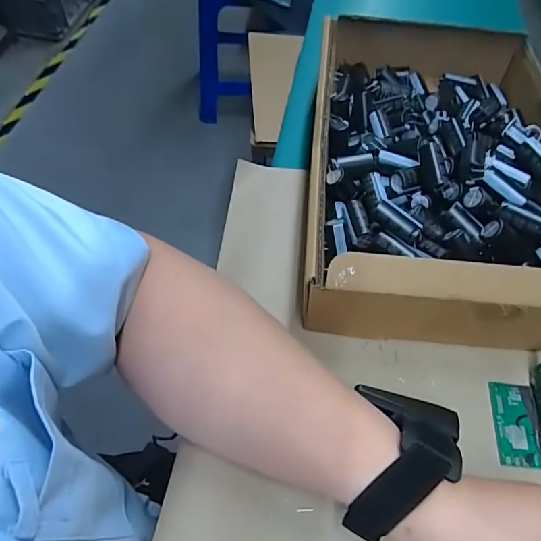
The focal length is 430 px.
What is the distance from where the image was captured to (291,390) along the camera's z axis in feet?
0.792

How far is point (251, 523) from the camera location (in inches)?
10.29

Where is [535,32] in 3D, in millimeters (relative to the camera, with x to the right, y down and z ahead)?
(402, -357, 640)

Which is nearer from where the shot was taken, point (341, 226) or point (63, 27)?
point (341, 226)

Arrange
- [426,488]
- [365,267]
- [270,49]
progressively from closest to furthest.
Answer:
[426,488] → [365,267] → [270,49]

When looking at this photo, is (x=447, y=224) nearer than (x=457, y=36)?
Yes

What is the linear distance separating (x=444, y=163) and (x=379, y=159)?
0.056 m

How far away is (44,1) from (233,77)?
2.583ft

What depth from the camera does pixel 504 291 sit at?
0.268 meters

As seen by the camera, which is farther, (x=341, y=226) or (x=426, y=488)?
(x=341, y=226)

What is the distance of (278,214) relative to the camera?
39.4 cm

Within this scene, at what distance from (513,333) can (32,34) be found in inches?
84.48

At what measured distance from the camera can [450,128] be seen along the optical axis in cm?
36.4

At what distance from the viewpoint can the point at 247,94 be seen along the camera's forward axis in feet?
4.962

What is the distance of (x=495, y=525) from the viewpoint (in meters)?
0.186

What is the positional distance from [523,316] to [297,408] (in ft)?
0.553

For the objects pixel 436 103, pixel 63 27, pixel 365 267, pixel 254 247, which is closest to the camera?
pixel 365 267

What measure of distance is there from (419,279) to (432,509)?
0.132m

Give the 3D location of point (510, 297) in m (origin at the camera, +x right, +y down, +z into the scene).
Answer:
(0.156, 0.018, 0.268)

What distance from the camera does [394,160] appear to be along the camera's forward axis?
362mm

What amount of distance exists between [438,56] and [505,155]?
0.202 meters

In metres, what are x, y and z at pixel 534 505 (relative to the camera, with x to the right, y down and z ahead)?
(0.123, 0.109, 0.187)

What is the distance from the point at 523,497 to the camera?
19.3 centimetres
